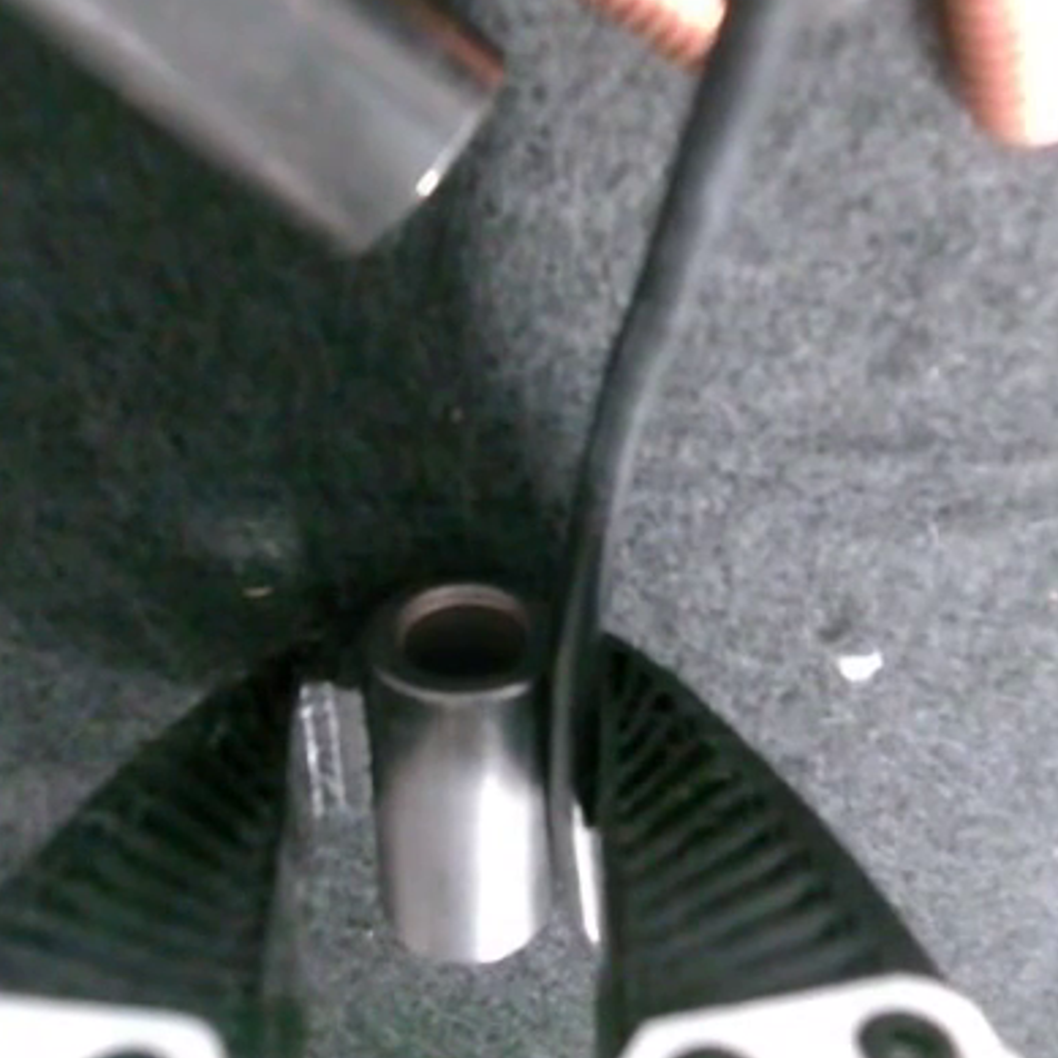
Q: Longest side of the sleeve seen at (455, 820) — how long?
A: close to 4.1 cm
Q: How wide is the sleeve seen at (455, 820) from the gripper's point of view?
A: Around 1.7 cm, I'd say.
